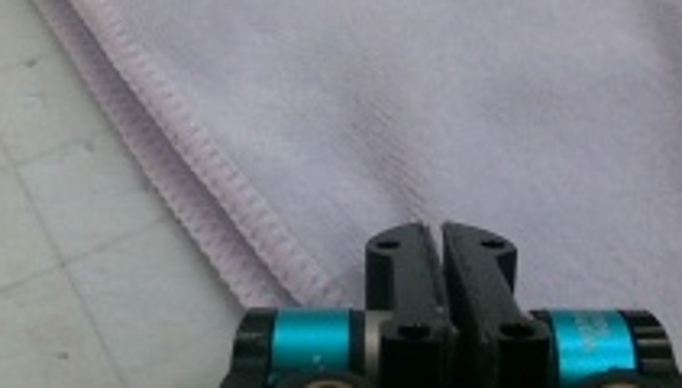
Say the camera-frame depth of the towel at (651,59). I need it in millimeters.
Around 151 millimeters.
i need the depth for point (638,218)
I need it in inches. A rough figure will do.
It's about 5 inches away.
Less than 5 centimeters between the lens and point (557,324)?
No
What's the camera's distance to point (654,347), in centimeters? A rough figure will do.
The depth is 8 centimeters.
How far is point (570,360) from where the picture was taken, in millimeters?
It's 77 millimeters away.
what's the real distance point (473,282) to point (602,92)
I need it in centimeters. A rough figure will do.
Looks like 7 centimeters.
